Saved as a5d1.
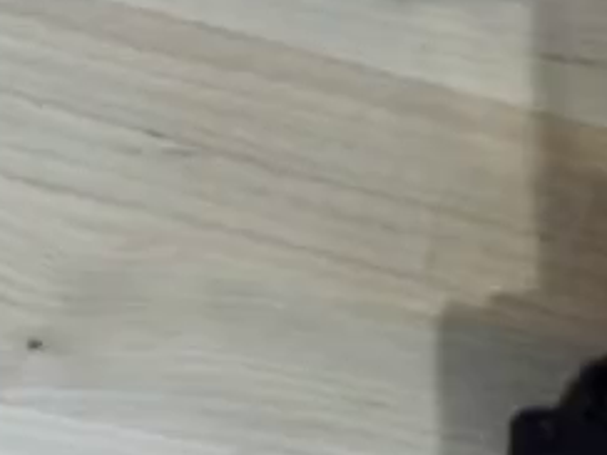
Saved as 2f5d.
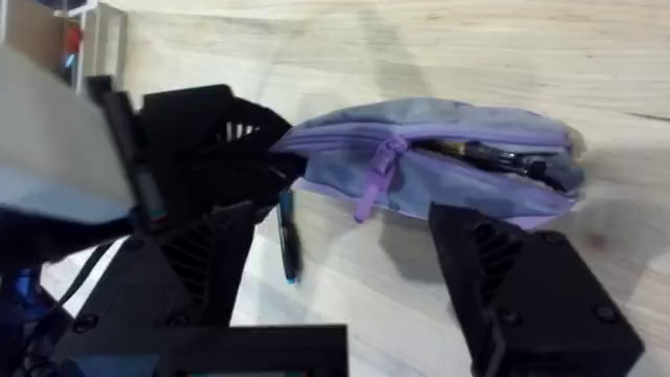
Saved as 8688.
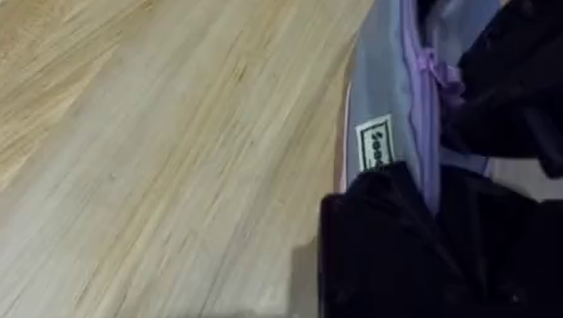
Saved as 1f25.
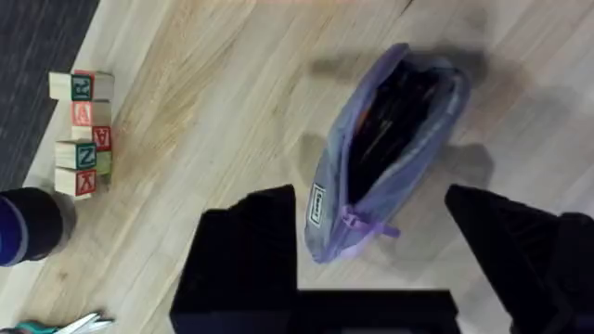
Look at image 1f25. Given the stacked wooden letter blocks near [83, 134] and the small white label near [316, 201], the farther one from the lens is the stacked wooden letter blocks.
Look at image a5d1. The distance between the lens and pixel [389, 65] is 7.4 inches.
